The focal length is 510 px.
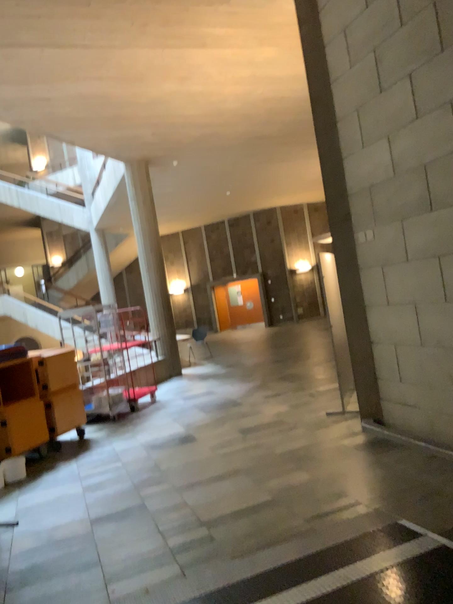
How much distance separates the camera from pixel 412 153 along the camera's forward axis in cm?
436

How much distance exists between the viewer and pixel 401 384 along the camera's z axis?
16.0 ft

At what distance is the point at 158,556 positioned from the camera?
3330 millimetres

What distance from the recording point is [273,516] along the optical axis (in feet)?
11.9

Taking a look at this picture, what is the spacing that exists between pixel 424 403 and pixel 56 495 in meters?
3.52

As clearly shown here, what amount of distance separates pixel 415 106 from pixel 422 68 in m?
0.29

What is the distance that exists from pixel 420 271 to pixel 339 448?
5.92ft

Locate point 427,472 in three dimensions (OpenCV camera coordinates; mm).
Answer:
(1558, 1339, 3955)

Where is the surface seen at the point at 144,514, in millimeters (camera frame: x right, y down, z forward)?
(-666, 1708, 4043)

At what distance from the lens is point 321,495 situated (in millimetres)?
3836

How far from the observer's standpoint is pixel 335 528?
3.29m

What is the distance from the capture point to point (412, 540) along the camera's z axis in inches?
117

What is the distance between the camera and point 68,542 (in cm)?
375

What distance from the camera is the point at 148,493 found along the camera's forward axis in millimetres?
4473

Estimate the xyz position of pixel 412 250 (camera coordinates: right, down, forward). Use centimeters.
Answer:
(166, -45, 453)
